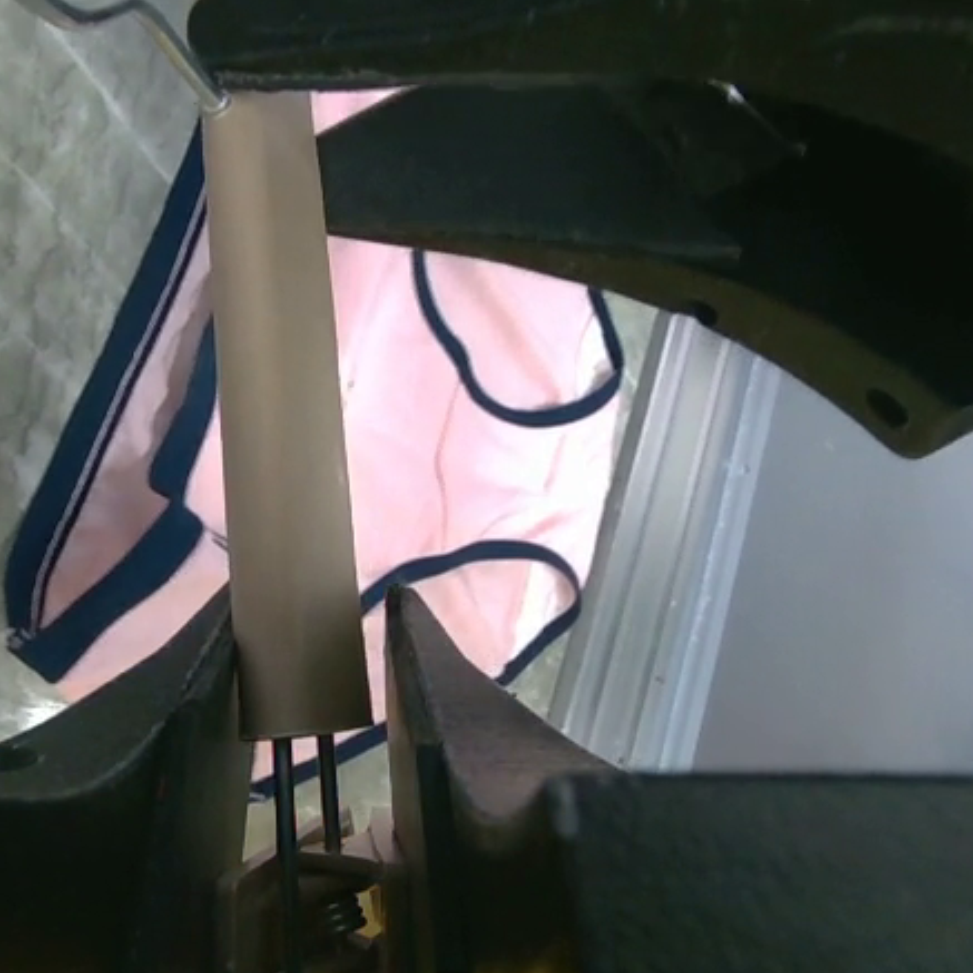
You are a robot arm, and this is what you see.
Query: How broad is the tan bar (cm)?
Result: 1.7
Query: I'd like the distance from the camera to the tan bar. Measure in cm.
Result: 12.1
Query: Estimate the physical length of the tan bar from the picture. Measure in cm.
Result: 9.5
